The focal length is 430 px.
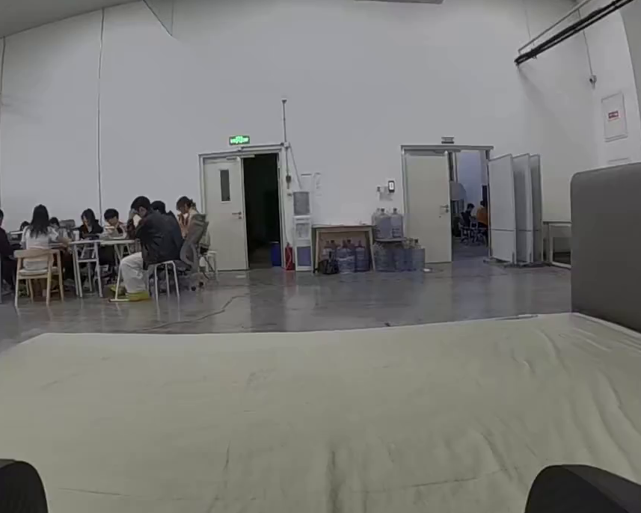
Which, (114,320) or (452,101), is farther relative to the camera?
(452,101)

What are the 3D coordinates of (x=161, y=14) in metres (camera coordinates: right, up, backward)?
(-2.730, 4.299, -6.378)

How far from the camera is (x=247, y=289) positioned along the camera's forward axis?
18.539ft

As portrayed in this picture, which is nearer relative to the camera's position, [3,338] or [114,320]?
[3,338]

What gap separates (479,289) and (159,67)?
658.1cm

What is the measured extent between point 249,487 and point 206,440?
16.3cm

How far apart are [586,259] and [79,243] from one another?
5.44 meters

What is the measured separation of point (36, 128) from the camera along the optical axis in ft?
22.72

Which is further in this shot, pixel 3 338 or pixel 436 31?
pixel 436 31

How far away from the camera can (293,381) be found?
0.94 meters

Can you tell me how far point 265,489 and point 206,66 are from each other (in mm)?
7817

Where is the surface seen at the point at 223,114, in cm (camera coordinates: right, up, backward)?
(-170.8, 253.8, -717.6)

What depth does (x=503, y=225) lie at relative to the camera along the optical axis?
6.92 meters

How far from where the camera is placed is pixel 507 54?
728.6 centimetres

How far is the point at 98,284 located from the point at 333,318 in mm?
3276

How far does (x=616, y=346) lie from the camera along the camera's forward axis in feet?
3.21

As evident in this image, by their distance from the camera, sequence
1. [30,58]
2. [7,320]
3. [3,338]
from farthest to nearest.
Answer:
[30,58] > [7,320] > [3,338]

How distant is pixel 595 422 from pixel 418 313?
10.705 feet

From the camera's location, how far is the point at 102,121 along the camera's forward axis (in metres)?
7.03

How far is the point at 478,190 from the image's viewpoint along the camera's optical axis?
793.2 centimetres

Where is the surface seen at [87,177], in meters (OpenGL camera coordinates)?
(-4.356, 1.506, -7.100)

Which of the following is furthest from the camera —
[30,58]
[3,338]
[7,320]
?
[30,58]

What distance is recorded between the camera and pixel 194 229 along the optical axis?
550.8 cm
